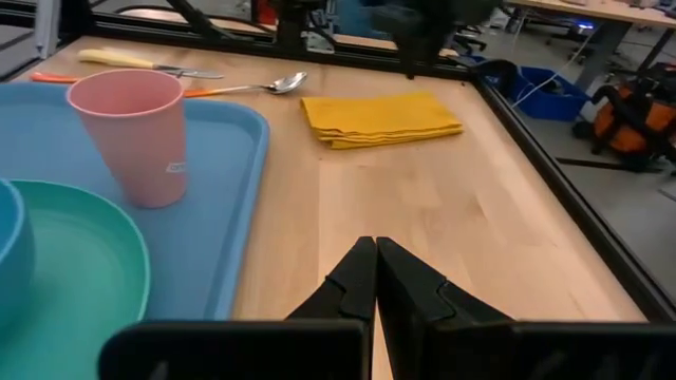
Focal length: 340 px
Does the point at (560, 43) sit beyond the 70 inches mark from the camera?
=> Yes
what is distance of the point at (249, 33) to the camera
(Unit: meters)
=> 0.654
